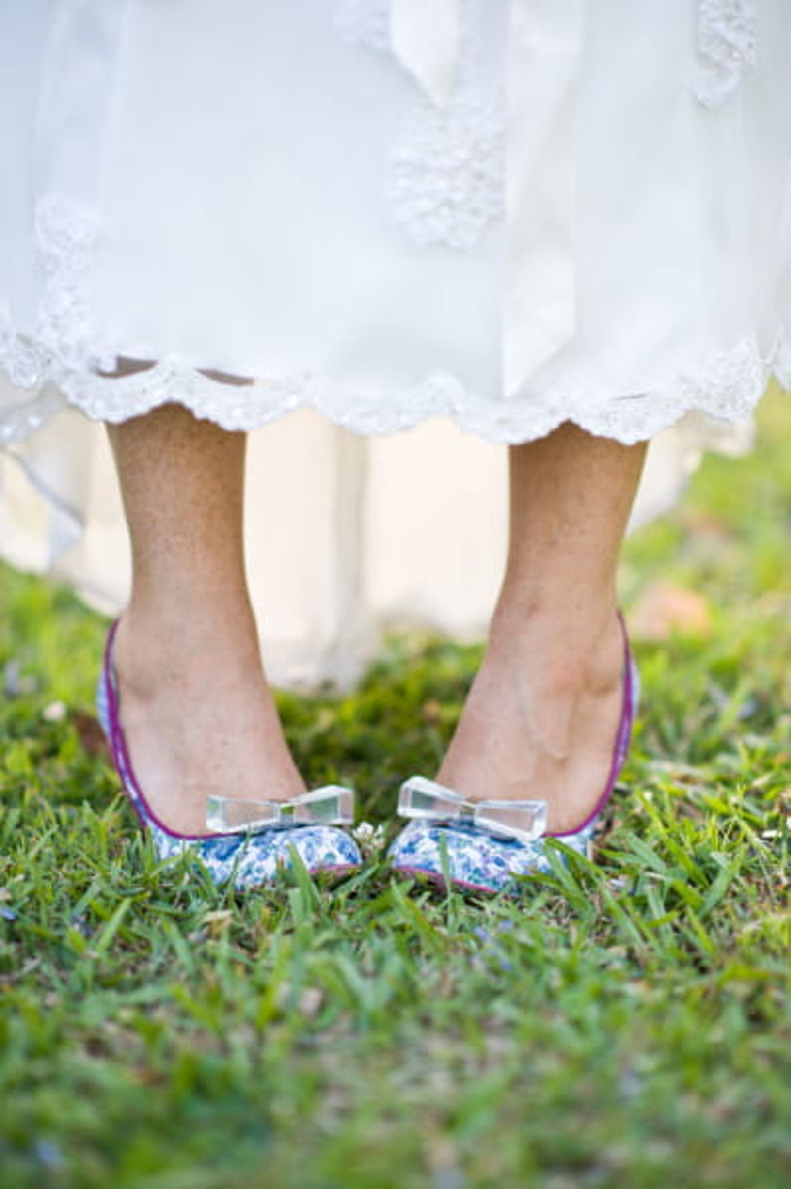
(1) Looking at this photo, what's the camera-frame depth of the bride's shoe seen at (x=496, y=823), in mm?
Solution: 922 mm or so.
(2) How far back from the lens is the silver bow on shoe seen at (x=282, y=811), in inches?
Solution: The depth is 36.5 in.
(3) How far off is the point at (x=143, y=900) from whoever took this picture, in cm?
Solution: The depth is 88.4 cm.
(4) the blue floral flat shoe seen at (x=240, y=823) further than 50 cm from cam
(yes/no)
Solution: yes
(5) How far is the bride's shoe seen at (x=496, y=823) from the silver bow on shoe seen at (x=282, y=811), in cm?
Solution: Roughly 11.4 cm.
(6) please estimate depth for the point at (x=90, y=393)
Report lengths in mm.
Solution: Depth: 845 mm.
